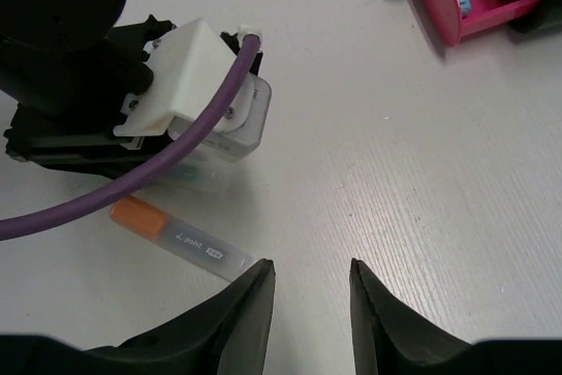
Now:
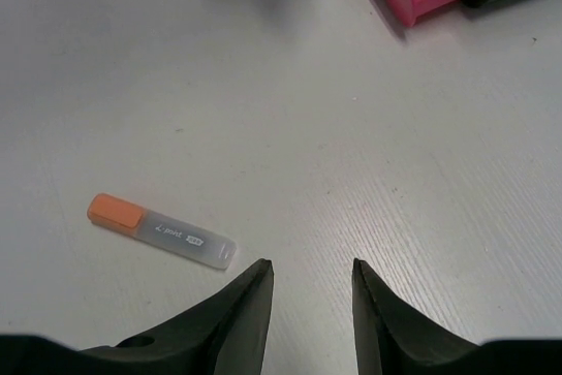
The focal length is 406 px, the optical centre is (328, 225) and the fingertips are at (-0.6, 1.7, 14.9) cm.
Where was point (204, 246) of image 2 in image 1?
[223, 259]
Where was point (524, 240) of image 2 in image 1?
[541, 284]
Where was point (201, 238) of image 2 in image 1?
[221, 251]
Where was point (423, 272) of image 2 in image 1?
[436, 306]
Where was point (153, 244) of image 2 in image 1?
[173, 252]
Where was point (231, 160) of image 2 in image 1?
[257, 172]
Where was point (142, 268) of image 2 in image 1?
[160, 274]
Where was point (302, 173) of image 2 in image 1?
[326, 191]
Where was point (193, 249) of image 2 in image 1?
[212, 261]
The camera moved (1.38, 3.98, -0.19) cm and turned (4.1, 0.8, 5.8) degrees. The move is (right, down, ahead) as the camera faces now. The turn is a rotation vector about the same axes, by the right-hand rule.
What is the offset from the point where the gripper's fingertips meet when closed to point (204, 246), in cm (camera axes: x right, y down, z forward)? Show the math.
Same point in image 1: (223, 259)
Lens distortion: small
Corrected for the turn = (223, 259) rotated by (-4.1, -0.8, -5.8) degrees = (221, 300)
Disparity in y = 300 - 246 = 54 px
Pixels from centre = 300 - 225 = 75 px
Depth = (focal length × move down - pixels from centre × move ahead) / disparity = (406 × 3.98 - 75 × (-0.19)) / 54 = (1615.88 - (-14.25)) / 54 = 1630.13 / 54 = 30.2 cm
Right of the camera = (x - centre x) × depth / focal length = (204 - 328) × 30.2 / 406 = -9.2 cm
Down from the camera = (y - centre y) × depth / focal length = (246 - 225) × 30.2 / 406 = 1.6 cm
Offset = (right, down, depth) - fingertips = (-9.2, 1.6, 30.2) - (-0.6, 1.7, 14.9) = (-8.6, -0.1, 15.3) cm
Is that point where the fingertips would close? no
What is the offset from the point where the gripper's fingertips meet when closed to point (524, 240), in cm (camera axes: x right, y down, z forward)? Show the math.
Same point in image 1: (541, 284)
Lens distortion: small
Corrected for the turn = (541, 284) rotated by (-4.1, -0.8, -5.8) degrees = (542, 292)
Disparity in y = 292 - 240 = 52 px
Pixels from centre = 292 - 225 = 67 px
Depth = (focal length × move down - pixels from centre × move ahead) / disparity = (406 × 3.98 - 67 × (-0.19)) / 52 = (1615.88 - (-12.73)) / 52 = 1628.61 / 52 = 31.3 cm
Right of the camera = (x - centre x) × depth / focal length = (524 - 328) × 31.3 / 406 = 15.1 cm
Down from the camera = (y - centre y) × depth / focal length = (240 - 225) × 31.3 / 406 = 1.2 cm
Offset = (right, down, depth) - fingertips = (15.1, 1.2, 31.3) - (-0.6, 1.7, 14.9) = (15.7, -0.5, 16.4) cm
Is that point where the fingertips would close? no
